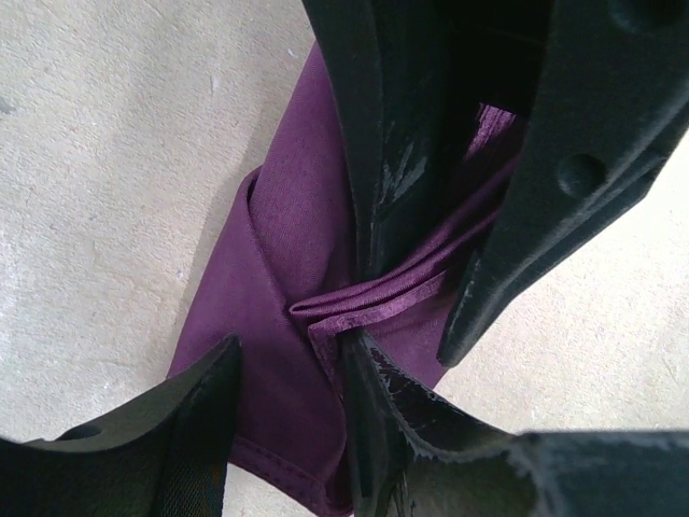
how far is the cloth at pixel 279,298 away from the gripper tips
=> ~0.6 inches
